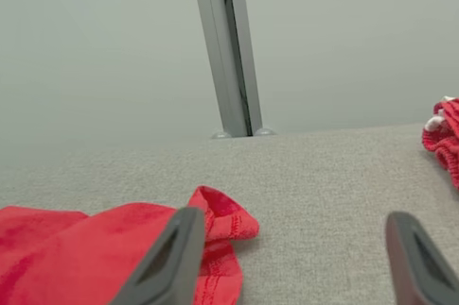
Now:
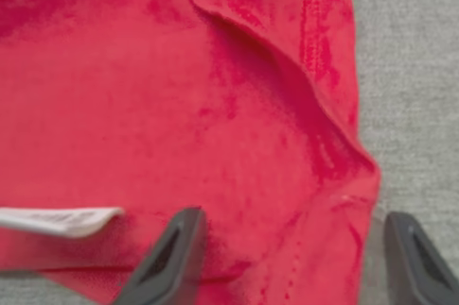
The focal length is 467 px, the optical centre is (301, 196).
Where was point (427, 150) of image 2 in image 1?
out of view
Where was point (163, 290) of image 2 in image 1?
on the gripper
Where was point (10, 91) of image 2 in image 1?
out of view
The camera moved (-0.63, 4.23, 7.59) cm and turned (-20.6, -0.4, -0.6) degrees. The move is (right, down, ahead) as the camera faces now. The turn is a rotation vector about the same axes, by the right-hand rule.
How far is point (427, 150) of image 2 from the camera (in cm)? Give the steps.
In image 1: out of view, so can't triangulate
Depth ≈ 11.6 cm
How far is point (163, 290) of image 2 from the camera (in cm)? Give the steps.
In image 1: it moves with the camera, so can't triangulate
Depth ≈ 8.2 cm
